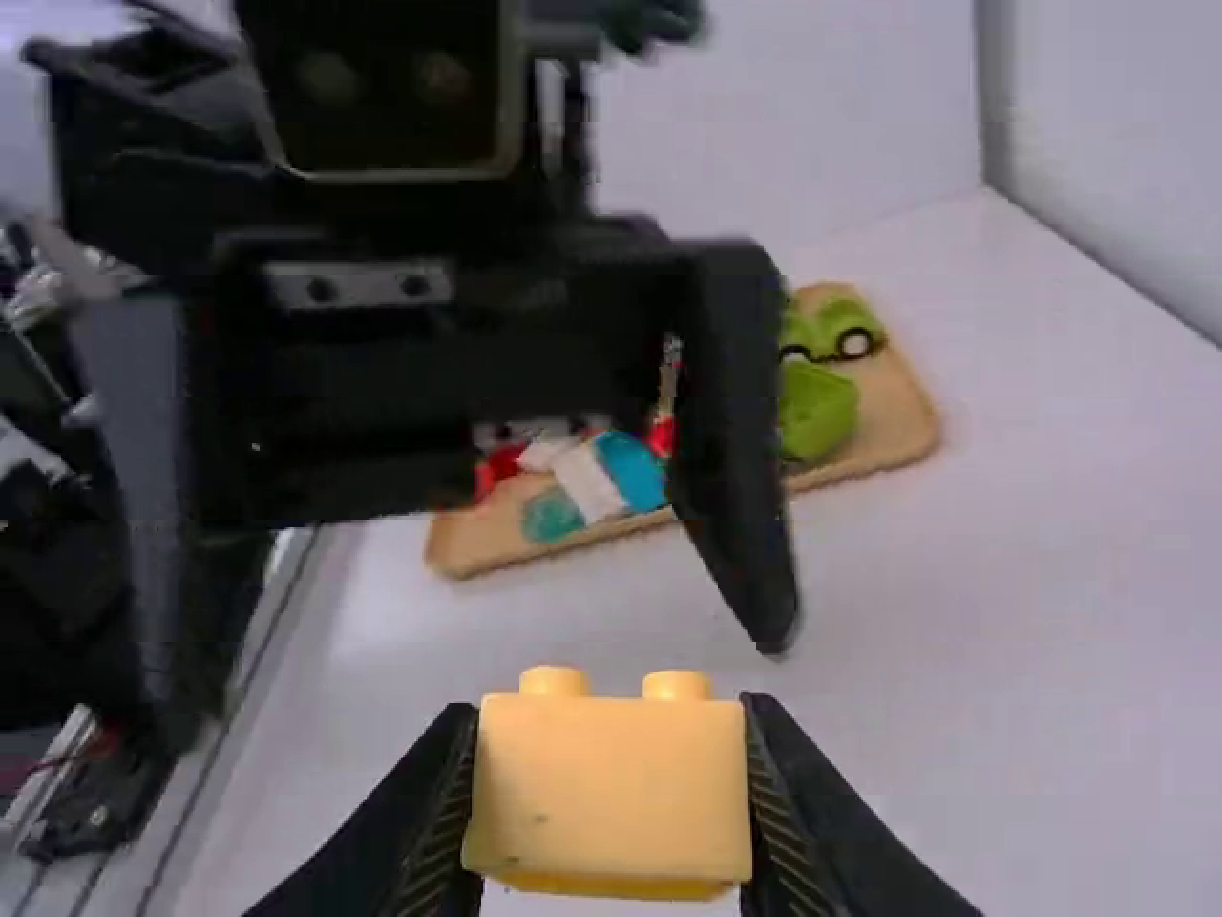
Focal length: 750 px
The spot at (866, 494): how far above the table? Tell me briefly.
The spot at (866, 494) is 0 mm above the table.
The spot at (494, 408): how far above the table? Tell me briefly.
The spot at (494, 408) is 254 mm above the table.
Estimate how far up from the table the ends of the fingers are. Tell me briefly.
The fingertips are 254 mm off the table.
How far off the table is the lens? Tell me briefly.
The lens's height over the table is 335 mm.
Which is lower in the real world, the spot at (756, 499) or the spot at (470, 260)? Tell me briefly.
The one that's lower is the spot at (756, 499).
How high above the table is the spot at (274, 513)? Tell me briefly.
Relative to the table, the height of the spot at (274, 513) is 253 mm.
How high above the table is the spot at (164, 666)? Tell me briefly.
Measured up from the table, the spot at (164, 666) is at 271 mm.
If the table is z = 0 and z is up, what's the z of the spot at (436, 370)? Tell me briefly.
The spot at (436, 370) is 269 mm above the table.
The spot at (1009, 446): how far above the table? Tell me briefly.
Measured up from the table, the spot at (1009, 446) is at 0 mm.
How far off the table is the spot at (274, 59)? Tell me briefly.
Measured up from the table, the spot at (274, 59) is at 335 mm.
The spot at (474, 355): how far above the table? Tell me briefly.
Relative to the table, the height of the spot at (474, 355) is 269 mm.
